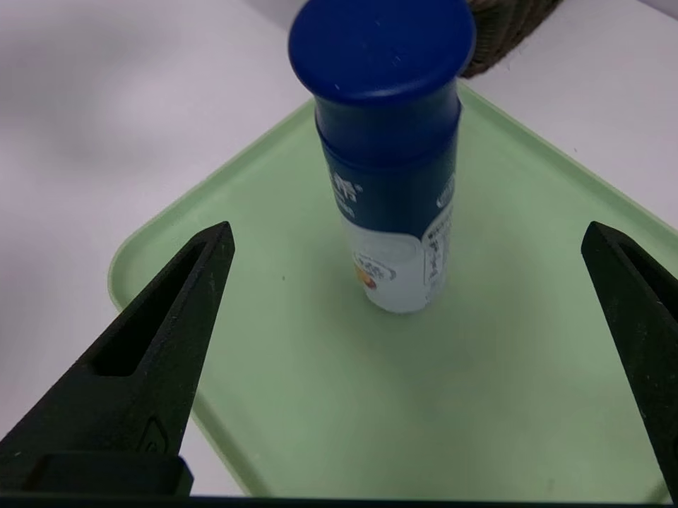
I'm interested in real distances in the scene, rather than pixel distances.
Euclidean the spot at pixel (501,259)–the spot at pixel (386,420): 0.116m
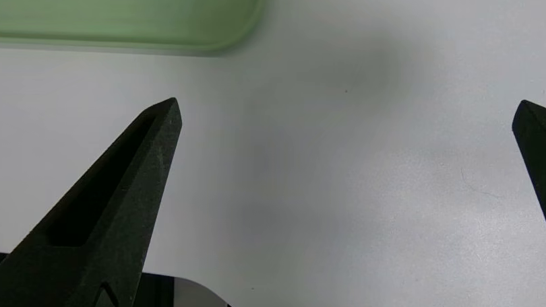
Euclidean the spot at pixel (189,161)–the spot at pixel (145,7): 0.097m
